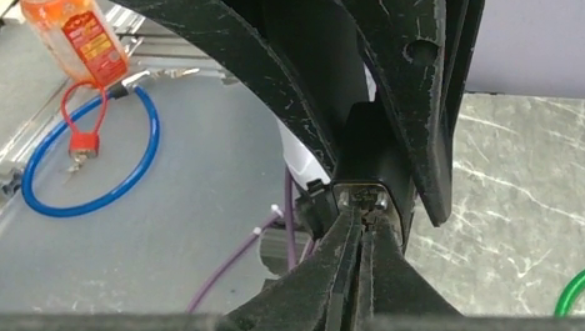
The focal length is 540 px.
Given the surface at (246,255) and the surface at (351,49), return the one closer to the camera.
the surface at (351,49)
Tell me the distance from the viewpoint to the surface at (340,41).
~16.7 cm
If I'm looking through this camera, how far away is the surface at (303,126)?
~15.5 cm
Give the depth of the surface at (144,5) relative to the camera.
~11.4 cm
What depth would a depth sensor at the camera report for the surface at (550,266)?
~50.2 cm
Could you work out the distance between the surface at (175,197) and the surface at (351,49)?
~53.9 cm
how far away is the surface at (175,197) from the camera in this shot
~68.6 cm
